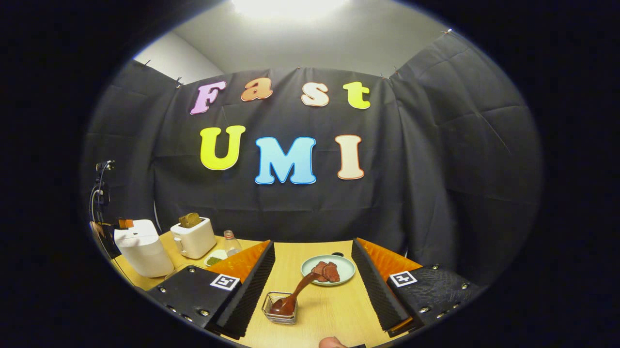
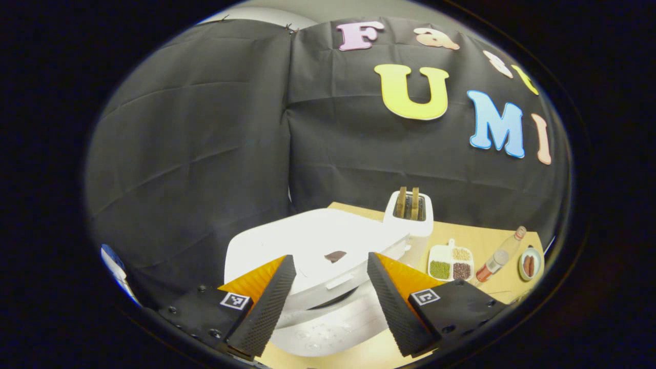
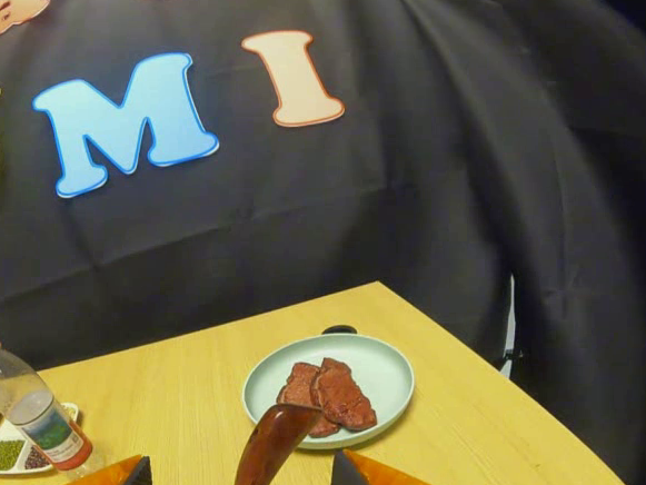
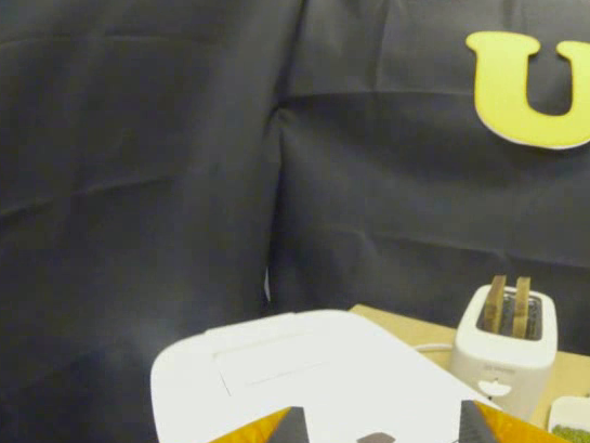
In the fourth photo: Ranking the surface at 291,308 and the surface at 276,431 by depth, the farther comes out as the surface at 291,308.
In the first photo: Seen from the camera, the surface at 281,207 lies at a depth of 34.7 inches.
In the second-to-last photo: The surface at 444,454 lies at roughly 10.5 inches from the camera.
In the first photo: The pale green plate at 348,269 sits 18.0 inches from the camera.
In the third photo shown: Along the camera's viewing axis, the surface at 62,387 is 17.9 inches out.
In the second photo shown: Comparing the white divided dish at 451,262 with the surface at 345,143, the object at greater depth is the surface at 345,143.
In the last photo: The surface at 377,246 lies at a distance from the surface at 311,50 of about 25.7 inches.
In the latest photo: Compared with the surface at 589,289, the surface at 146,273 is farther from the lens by 10.2 inches.
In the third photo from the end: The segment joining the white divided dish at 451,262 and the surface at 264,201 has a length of 36.3 inches.
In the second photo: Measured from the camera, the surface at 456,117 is 17.8 inches away.
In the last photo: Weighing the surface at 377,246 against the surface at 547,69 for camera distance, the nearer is the surface at 547,69.
